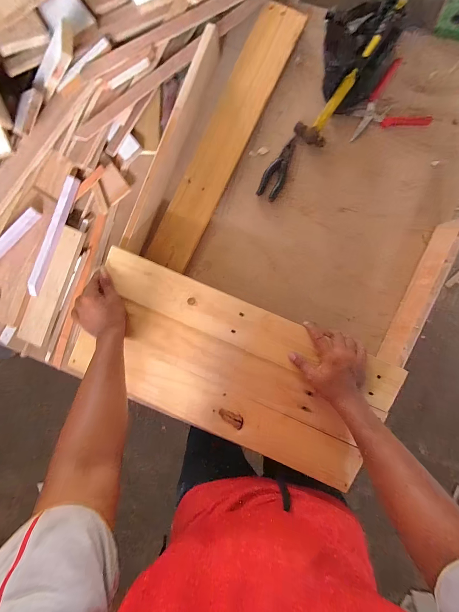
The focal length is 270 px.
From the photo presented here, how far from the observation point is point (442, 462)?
137.5 centimetres

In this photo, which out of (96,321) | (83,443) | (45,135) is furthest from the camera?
(45,135)

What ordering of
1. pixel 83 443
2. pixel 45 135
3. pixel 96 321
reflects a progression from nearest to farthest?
pixel 83 443 < pixel 96 321 < pixel 45 135

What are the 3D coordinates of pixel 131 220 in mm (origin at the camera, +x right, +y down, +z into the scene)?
(-210, -183, 581)

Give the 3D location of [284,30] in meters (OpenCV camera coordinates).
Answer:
(0.120, -0.600, 0.590)

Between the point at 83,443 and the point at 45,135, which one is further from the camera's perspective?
the point at 45,135

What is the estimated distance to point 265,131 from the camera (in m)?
0.643

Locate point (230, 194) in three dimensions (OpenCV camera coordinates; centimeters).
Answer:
(0.4, -26.3, 63.7)

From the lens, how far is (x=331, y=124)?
620mm

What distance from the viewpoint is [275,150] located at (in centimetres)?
62.6

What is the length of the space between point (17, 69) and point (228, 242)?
1.862 feet

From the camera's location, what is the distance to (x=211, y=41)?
0.561 metres

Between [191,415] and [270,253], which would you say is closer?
[191,415]

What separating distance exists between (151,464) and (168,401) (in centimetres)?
26.3

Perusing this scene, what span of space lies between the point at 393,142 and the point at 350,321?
415mm

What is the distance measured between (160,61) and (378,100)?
48.8 cm

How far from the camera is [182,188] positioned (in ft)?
2.079

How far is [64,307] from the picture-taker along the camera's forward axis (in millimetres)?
667

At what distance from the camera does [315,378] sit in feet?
1.674

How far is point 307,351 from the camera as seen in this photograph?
20.57 inches

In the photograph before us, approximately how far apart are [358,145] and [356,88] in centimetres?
11.1

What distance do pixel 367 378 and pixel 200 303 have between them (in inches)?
14.41

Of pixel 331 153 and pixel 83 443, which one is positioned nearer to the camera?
pixel 83 443
